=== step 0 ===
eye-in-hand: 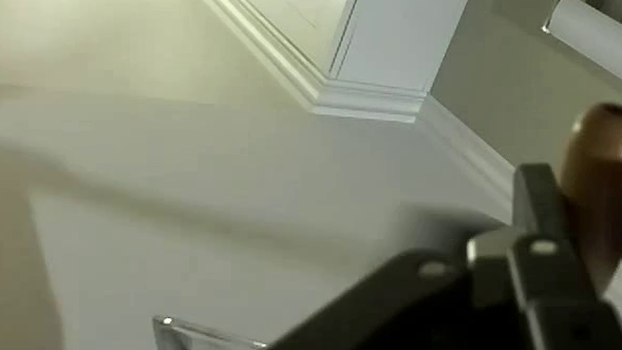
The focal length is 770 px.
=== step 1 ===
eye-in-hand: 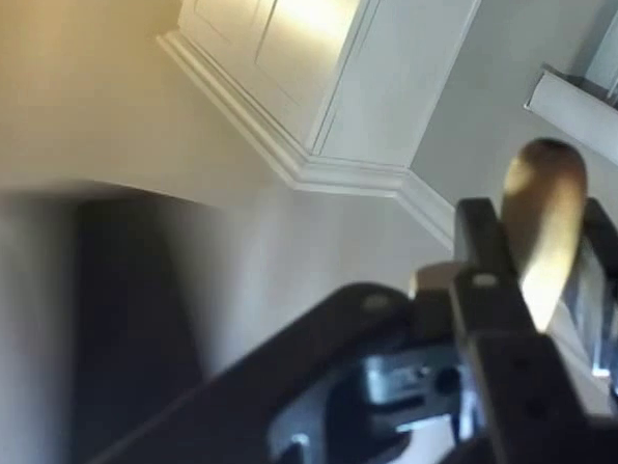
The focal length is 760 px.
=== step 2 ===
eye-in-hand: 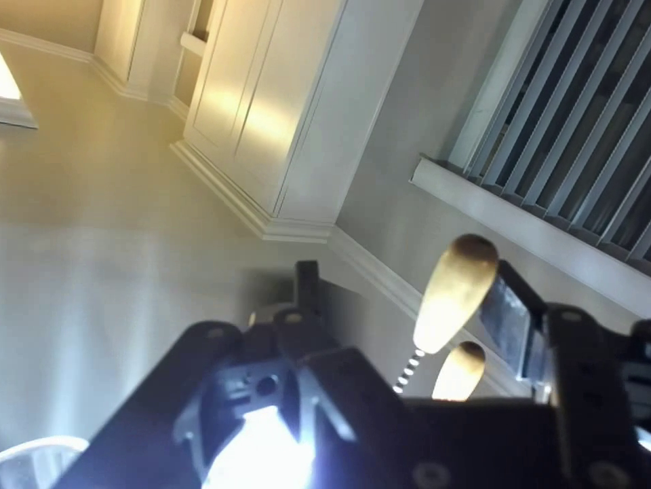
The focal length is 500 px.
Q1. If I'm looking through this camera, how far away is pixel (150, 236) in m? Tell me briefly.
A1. 1.51 metres.

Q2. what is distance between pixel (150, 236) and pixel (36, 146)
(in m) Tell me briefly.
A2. Approximately 0.70 metres.

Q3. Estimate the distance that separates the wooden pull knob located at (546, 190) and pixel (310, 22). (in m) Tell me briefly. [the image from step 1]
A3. About 1.74 metres, straight-line.

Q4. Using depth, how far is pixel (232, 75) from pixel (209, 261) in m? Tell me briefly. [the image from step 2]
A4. Around 0.94 metres, point to point.

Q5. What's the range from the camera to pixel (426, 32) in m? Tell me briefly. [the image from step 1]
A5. Approximately 1.76 metres.

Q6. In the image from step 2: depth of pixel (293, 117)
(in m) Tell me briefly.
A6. Its depth is about 1.75 metres.

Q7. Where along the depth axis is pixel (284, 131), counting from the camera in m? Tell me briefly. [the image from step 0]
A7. I'd say 1.65 metres.

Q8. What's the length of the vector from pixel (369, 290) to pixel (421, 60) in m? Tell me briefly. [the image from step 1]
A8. Around 1.74 metres.

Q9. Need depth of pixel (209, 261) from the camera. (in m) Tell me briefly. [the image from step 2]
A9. Approximately 1.50 metres.

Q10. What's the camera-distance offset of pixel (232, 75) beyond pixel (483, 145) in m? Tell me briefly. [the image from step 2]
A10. It's 0.43 metres farther away.

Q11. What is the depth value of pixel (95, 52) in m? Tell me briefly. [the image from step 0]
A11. 1.67 metres, roughly.

